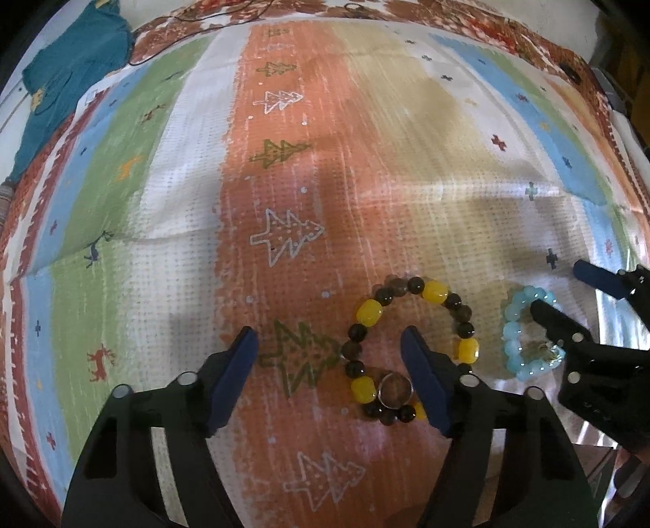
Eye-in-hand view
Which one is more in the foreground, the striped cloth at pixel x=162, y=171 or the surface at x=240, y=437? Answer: The surface at x=240, y=437
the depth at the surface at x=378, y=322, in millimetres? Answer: 127 millimetres
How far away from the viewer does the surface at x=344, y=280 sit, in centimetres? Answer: 13 centimetres
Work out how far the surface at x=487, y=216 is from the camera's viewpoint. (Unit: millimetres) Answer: 144 millimetres
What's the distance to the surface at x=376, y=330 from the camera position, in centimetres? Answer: 13 centimetres
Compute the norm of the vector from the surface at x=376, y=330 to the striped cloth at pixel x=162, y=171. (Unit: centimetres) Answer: 19 centimetres
